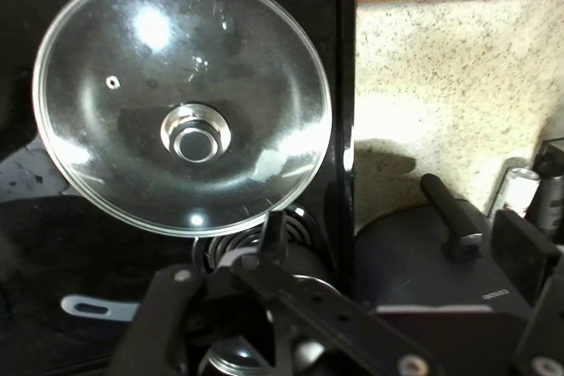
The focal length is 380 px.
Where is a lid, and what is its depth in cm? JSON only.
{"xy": [182, 94], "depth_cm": 39.3}
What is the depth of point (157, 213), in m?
0.41
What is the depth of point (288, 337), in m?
0.10
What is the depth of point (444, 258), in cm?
54.3
